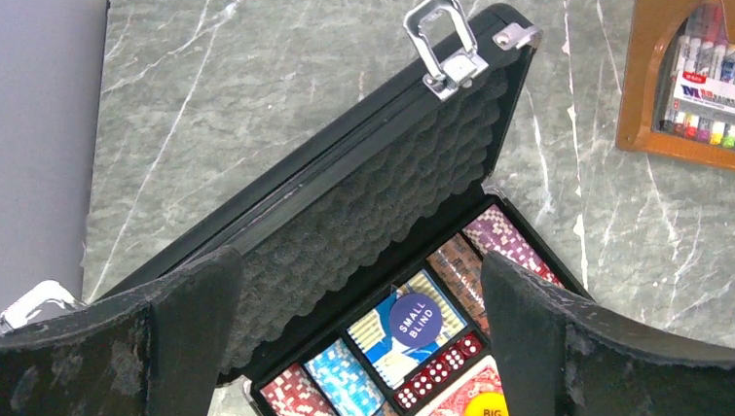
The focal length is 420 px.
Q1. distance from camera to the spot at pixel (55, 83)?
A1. around 17.0 inches

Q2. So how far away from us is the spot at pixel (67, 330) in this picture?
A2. around 2.9 inches

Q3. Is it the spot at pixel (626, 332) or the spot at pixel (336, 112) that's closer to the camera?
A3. the spot at pixel (626, 332)

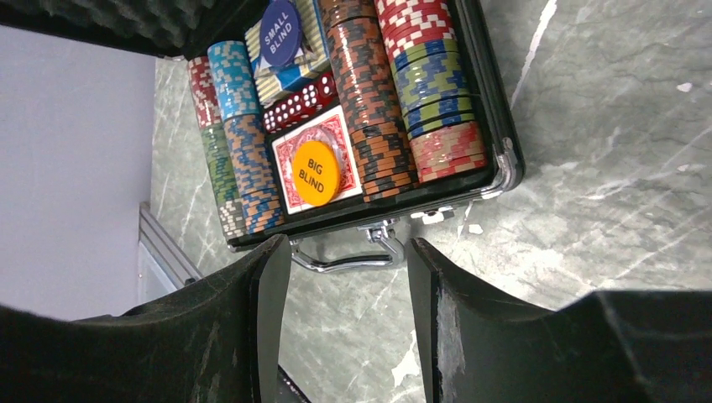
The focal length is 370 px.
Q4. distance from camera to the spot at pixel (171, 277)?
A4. around 22.1 inches

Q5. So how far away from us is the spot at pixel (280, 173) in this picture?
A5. around 12.4 inches

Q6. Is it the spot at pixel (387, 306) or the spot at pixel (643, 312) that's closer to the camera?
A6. the spot at pixel (643, 312)

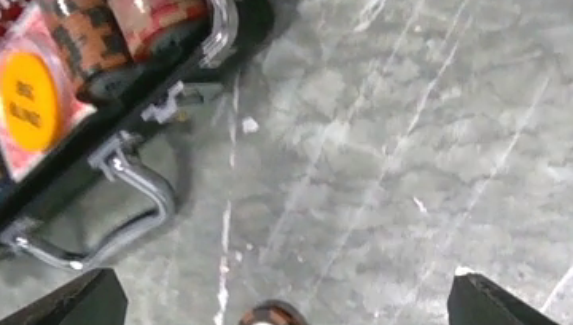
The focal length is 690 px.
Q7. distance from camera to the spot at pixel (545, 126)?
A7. around 8.4 inches

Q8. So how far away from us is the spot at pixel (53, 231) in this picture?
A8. around 16.0 inches

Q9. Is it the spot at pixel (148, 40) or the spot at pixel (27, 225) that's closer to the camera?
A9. the spot at pixel (148, 40)

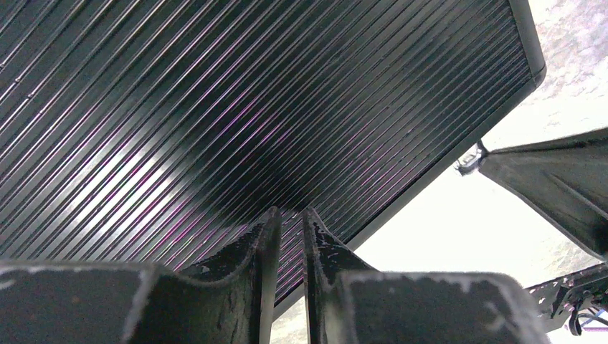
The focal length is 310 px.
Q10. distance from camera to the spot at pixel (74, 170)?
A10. around 4.7 inches

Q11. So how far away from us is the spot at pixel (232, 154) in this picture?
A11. around 5.2 inches

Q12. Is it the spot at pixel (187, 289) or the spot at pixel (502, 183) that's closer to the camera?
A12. the spot at pixel (187, 289)

